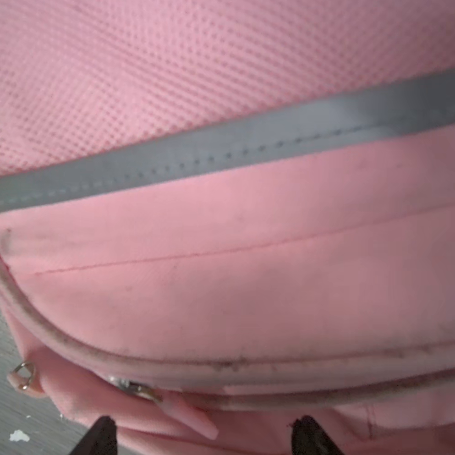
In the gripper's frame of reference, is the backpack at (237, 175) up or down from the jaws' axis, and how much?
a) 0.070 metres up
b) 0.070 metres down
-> a)
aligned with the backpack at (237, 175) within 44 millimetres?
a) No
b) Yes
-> a)
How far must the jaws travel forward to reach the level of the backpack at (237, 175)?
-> 0.015 metres.
